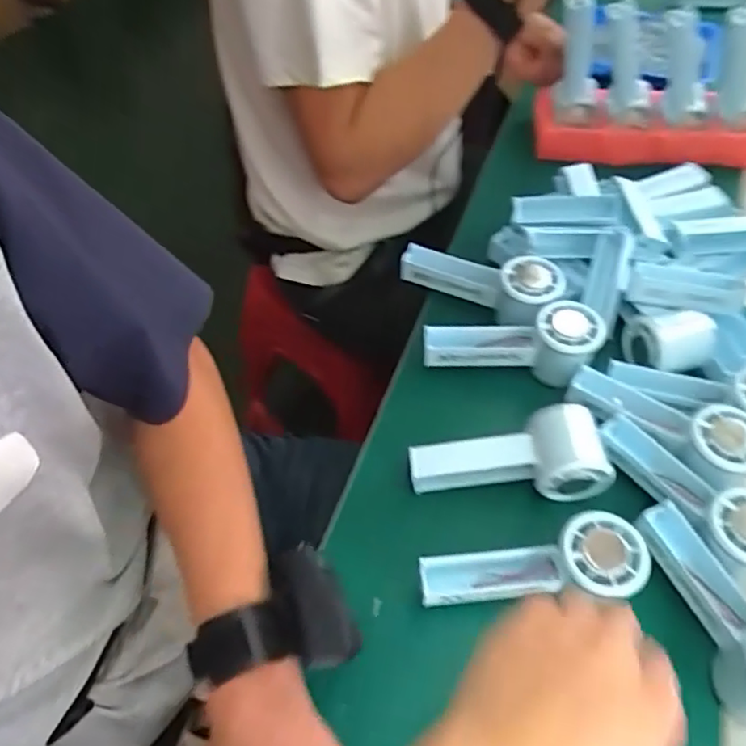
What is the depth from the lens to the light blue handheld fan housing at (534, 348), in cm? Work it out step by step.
Edges: (423, 344), (604, 344)
Physical span across the line of sight ~ 16.2 cm
Apparent span = 604 - 423 = 181 px
Focal length ~ 610 px
Depth = focal length * physical span / apparent span = 610 * 16.2 / 181 = 54.6 cm
